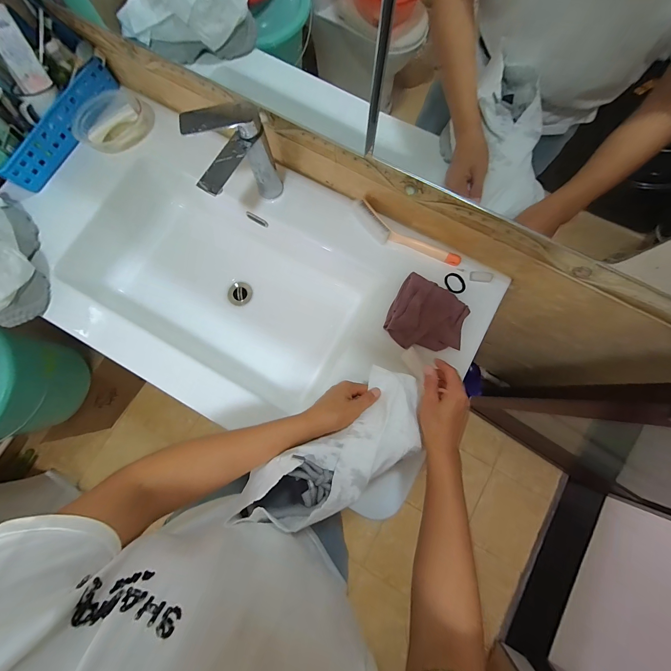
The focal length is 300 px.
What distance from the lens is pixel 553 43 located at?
0.433 m

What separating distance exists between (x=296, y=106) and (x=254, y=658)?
1014mm

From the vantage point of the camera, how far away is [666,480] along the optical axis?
1126 millimetres

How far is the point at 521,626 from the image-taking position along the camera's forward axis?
3.828 ft

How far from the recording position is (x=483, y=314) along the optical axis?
1.833 feet

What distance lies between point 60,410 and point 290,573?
3.233 ft

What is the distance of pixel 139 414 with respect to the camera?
133.5 centimetres

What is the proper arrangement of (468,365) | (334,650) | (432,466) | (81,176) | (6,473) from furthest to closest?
(6,473) > (81,176) > (468,365) > (432,466) > (334,650)

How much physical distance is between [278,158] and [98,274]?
46.6cm

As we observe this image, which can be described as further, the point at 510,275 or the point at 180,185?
the point at 180,185

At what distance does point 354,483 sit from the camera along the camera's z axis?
381 mm

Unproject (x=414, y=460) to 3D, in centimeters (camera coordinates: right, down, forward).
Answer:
(13.7, 21.4, 52.1)

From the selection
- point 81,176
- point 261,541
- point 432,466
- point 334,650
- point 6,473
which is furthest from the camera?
point 6,473

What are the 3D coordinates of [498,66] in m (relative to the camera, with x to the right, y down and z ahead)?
(0.256, -0.421, 0.459)

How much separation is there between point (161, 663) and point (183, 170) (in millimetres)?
838

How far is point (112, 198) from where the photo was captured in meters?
0.646

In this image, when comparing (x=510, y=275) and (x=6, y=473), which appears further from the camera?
(x=6, y=473)

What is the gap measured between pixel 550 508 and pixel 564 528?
79 mm

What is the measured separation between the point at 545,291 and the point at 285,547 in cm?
59.1

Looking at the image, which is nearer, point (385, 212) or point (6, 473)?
point (385, 212)

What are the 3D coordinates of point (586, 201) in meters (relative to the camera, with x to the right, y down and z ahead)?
(0.395, -0.211, 0.464)

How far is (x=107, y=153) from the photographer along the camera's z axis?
63.3 cm

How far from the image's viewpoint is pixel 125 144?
2.077 ft
